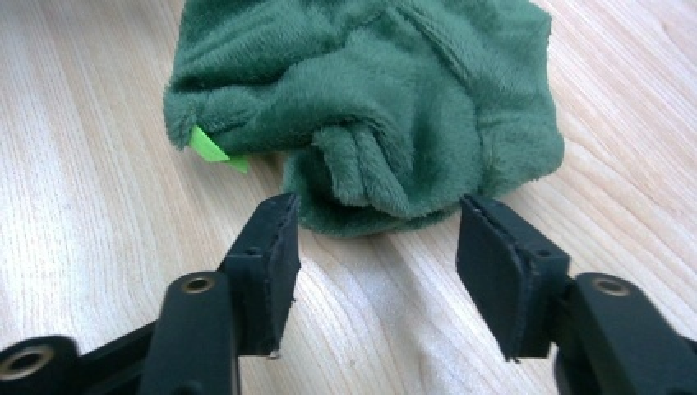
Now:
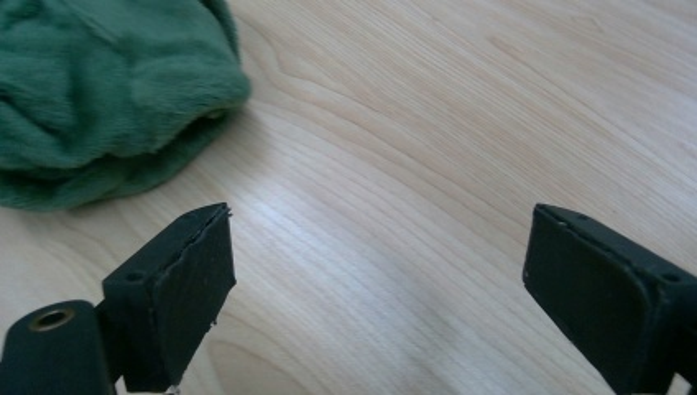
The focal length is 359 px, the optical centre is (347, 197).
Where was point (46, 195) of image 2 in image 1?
[339, 222]
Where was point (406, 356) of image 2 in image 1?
out of view
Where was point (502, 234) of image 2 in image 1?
out of view
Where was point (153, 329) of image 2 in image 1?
on the gripper
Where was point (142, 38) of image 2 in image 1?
[496, 85]
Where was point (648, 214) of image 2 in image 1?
out of view
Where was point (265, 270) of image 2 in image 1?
[529, 365]
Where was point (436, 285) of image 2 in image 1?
out of view
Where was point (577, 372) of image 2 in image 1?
out of view
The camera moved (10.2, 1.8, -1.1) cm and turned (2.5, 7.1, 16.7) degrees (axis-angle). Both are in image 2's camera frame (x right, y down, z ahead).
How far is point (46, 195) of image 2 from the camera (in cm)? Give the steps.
Match in image 1: (339, 222)
Lens distortion: small
With the camera's turn undone = (339, 222) rotated by (-2.5, -7.1, -16.7) degrees = (305, 246)
Disparity in x = 305 - 46 = 259 px
Pixels from centre = 305 - 347 = -42 px
Depth = (focal length × move right - pixels from centre × move ahead) / disparity = (359 × 10.2 - (-42) × (-1.1)) / 259 = (3661.8 - 46.2) / 259 = 3615.6 / 259 = 14.0 cm
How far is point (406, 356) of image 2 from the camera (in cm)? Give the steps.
Match in image 1: out of view, so can't triangulate
Estimated depth ≈ 13.8 cm
